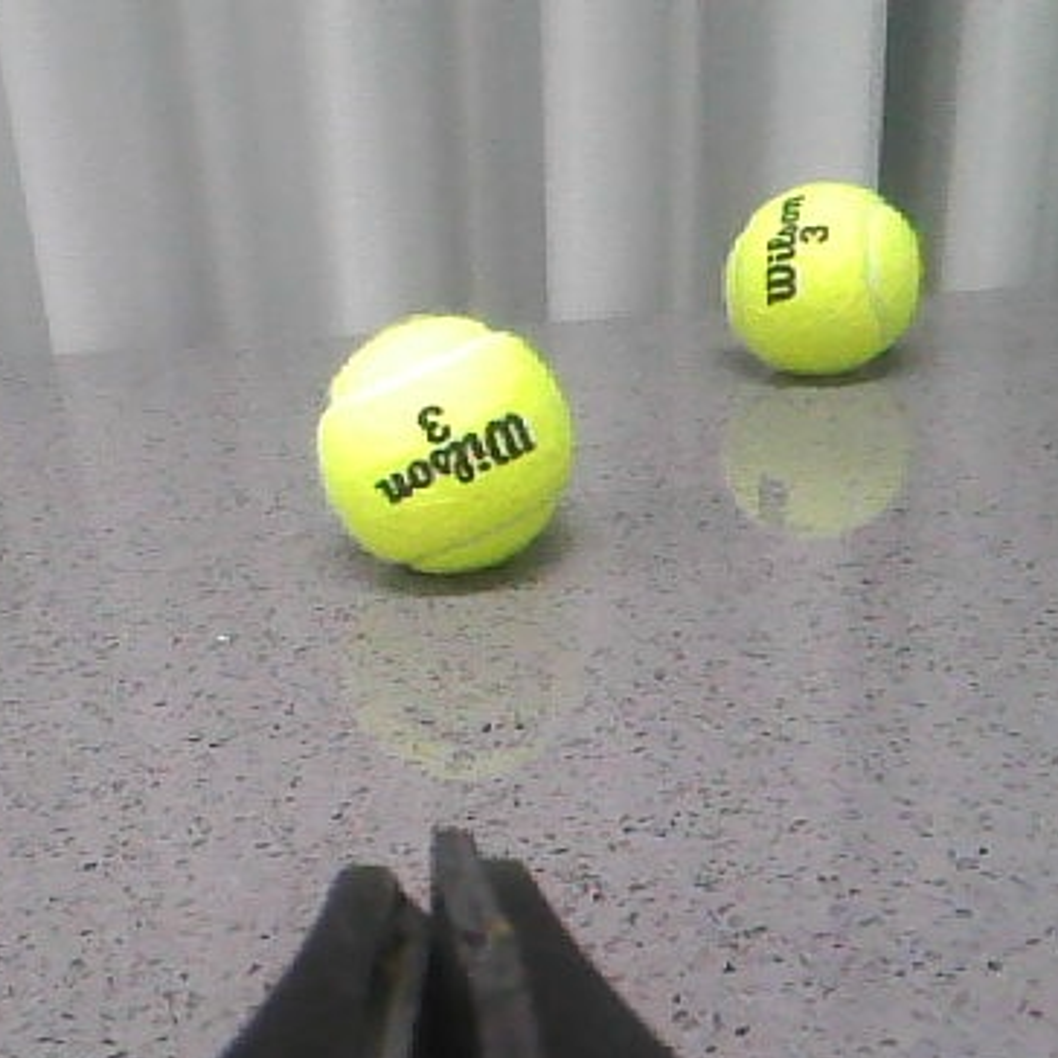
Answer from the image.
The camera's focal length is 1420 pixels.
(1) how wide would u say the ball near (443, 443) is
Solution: Around 6.7 centimeters.
